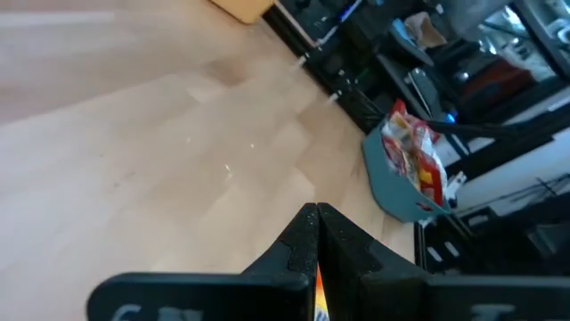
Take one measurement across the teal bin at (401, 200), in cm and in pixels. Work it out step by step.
Physical size ≈ 18.7 cm
Edges: (363, 143), (425, 219)
Size in the image = sqrt((425 - 363)^2 + (219 - 143)^2) = 98 px
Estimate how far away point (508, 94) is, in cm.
304.1
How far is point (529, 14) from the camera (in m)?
2.59
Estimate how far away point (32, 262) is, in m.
0.17
